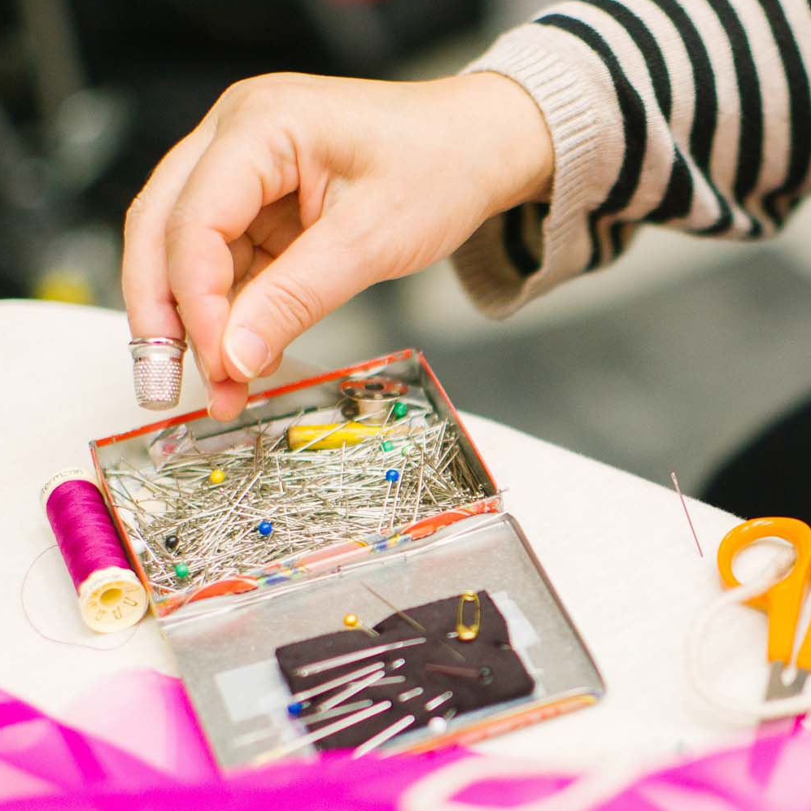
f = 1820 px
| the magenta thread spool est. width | 1.8 centimetres |
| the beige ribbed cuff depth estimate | 63.0 centimetres |
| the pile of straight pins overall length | 11.3 centimetres |
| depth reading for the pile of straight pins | 59.7 centimetres |
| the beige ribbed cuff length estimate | 9.7 centimetres |
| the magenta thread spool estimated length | 5.3 centimetres |
